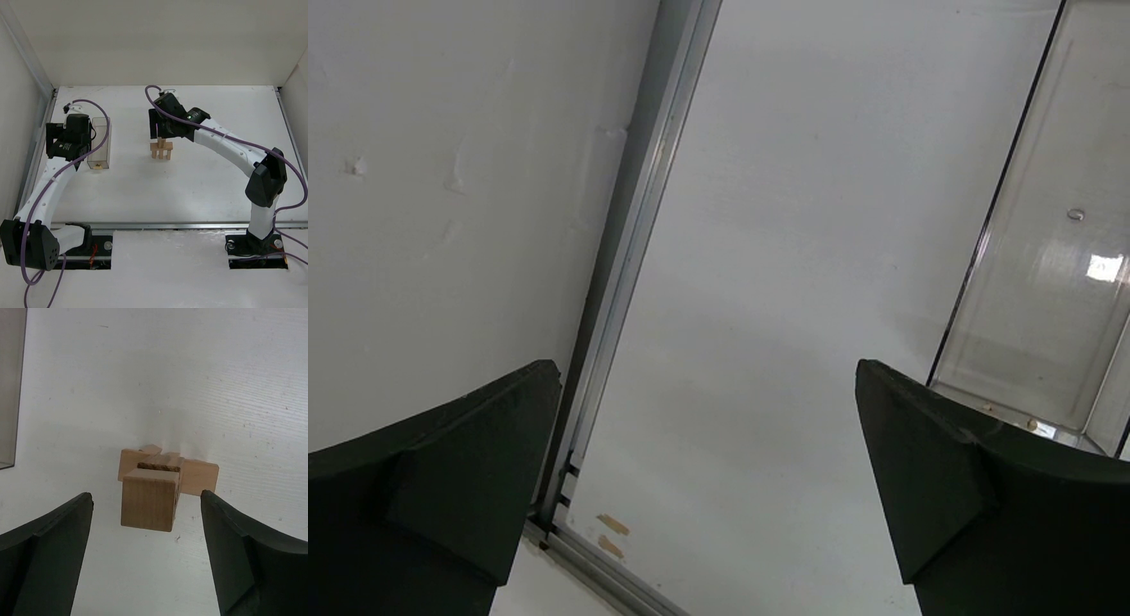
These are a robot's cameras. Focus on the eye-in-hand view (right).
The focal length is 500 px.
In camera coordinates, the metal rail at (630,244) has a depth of 0.418 m.
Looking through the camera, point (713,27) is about 0.365 m away.
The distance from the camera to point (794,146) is 0.333 m.
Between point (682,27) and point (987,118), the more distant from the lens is point (682,27).
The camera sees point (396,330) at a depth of 0.327 m.
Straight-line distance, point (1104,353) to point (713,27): 0.326 m.
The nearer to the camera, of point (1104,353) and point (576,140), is point (1104,353).
